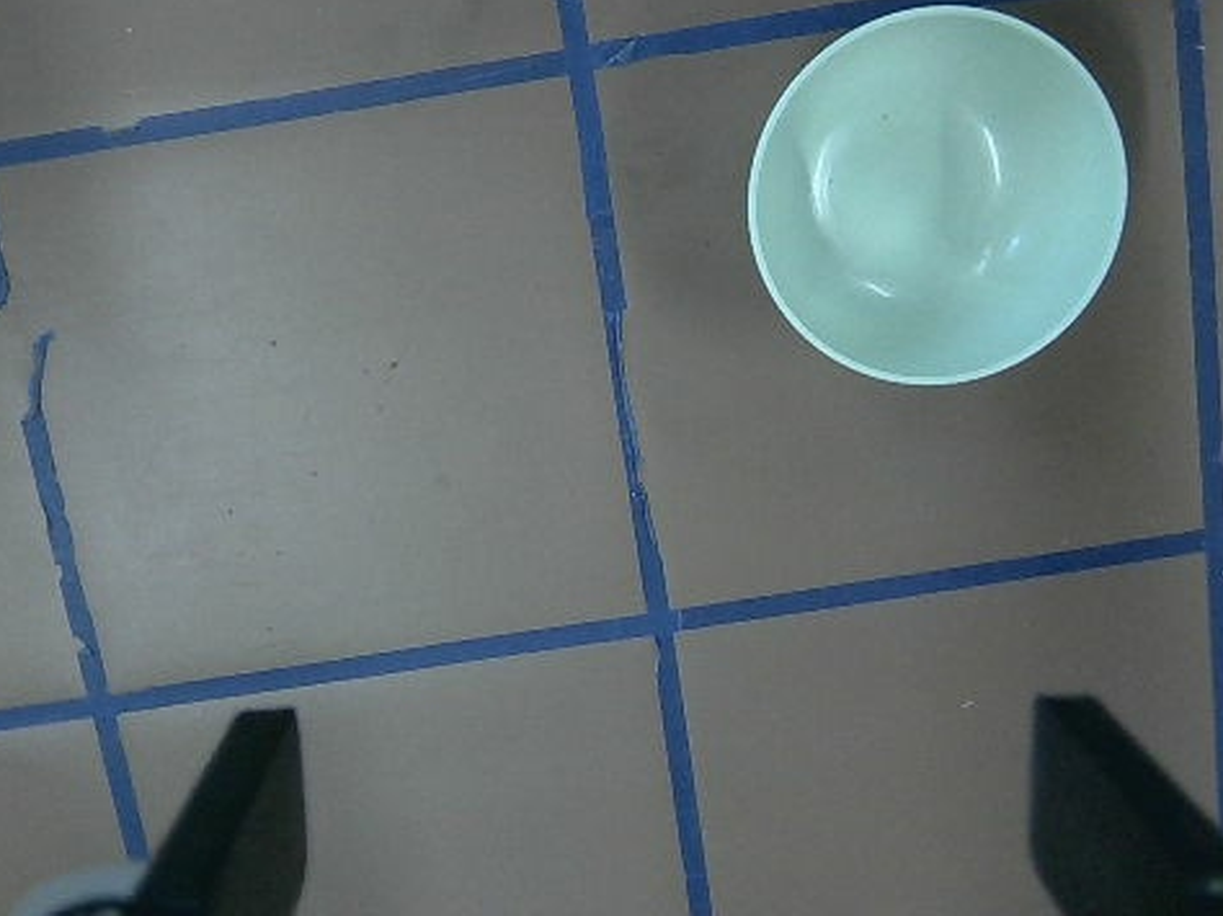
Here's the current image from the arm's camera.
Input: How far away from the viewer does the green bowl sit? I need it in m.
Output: 0.476m.
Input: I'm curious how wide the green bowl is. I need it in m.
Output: 0.133m.
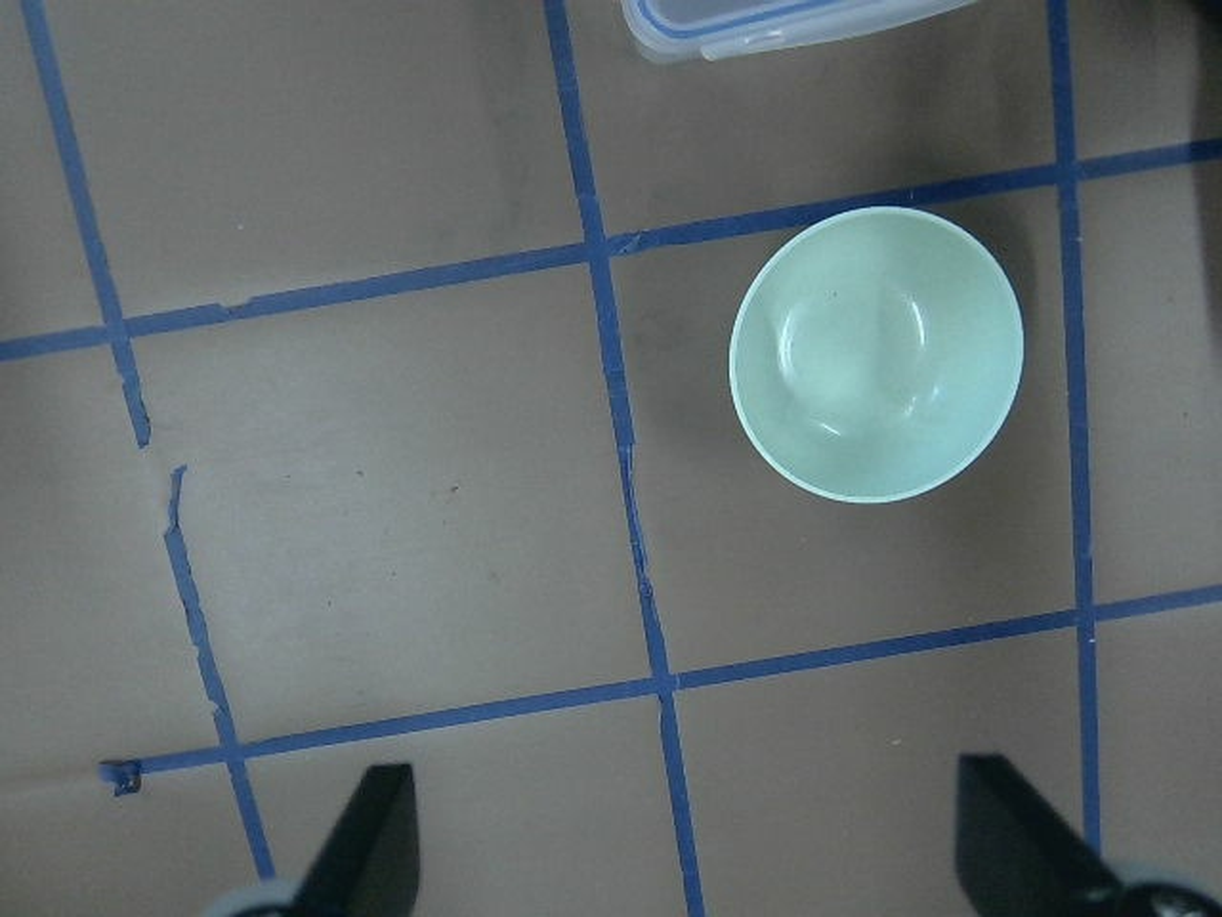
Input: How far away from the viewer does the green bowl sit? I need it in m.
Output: 0.455m.
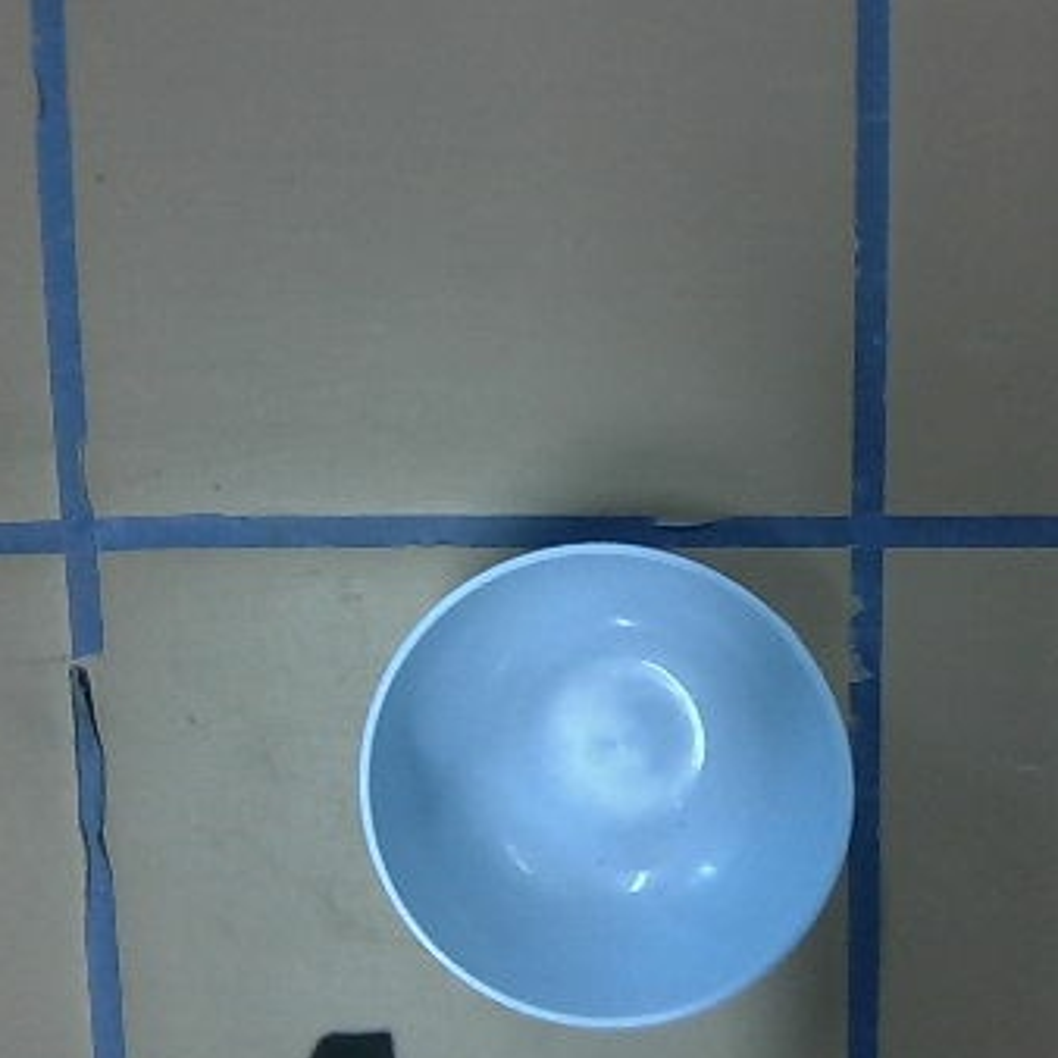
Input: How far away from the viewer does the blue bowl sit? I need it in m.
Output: 0.451m.
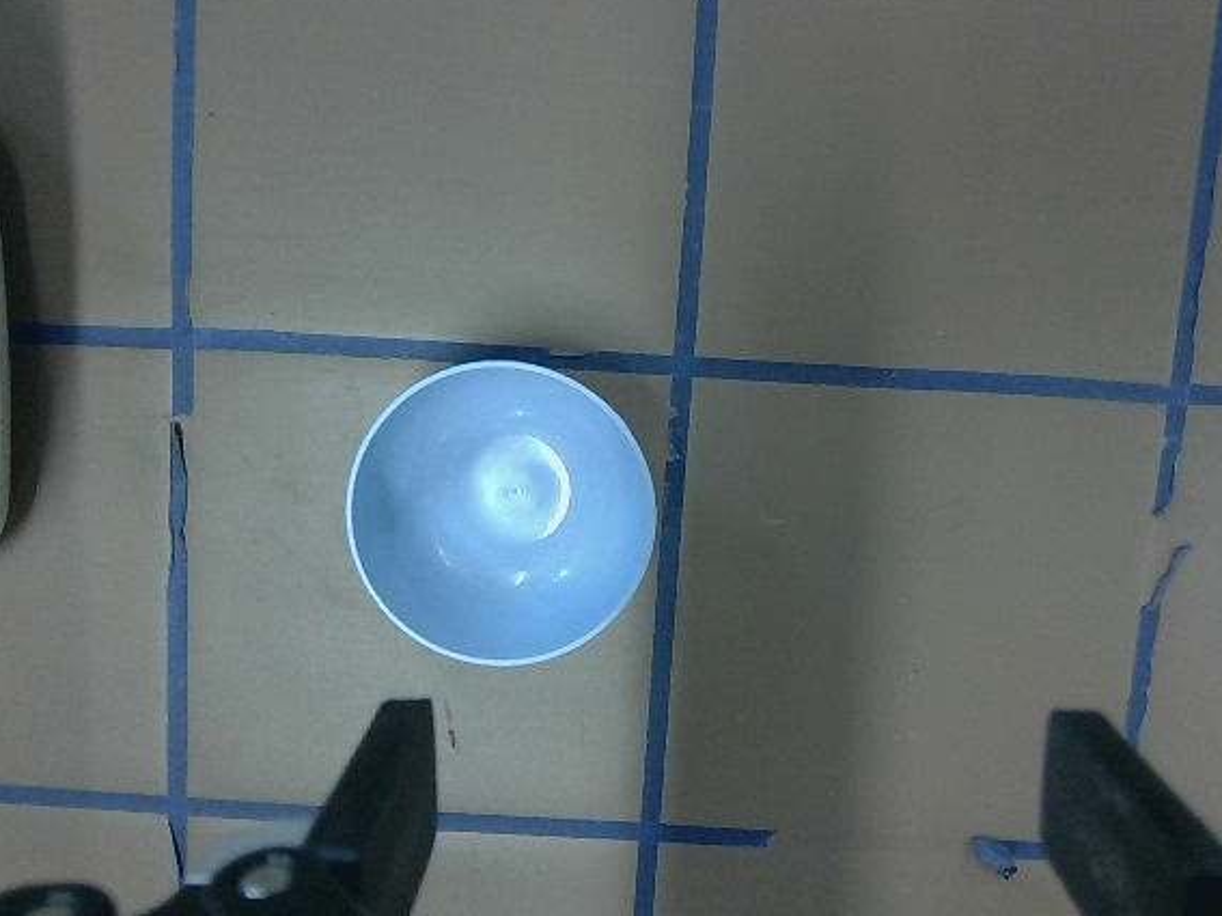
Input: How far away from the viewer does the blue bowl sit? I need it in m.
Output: 0.488m.
